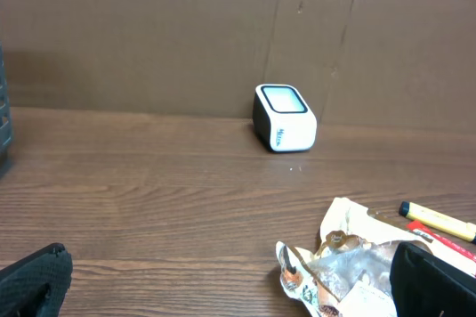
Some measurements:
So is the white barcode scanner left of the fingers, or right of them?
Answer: Right
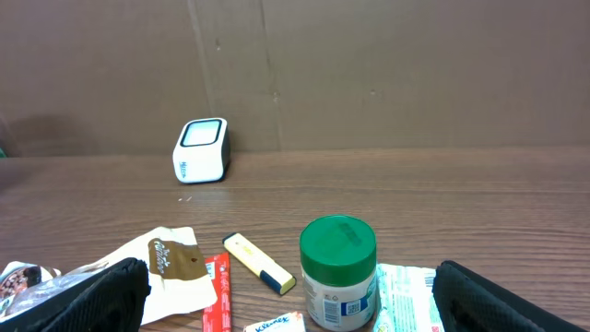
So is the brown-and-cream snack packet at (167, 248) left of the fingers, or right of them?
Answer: Left
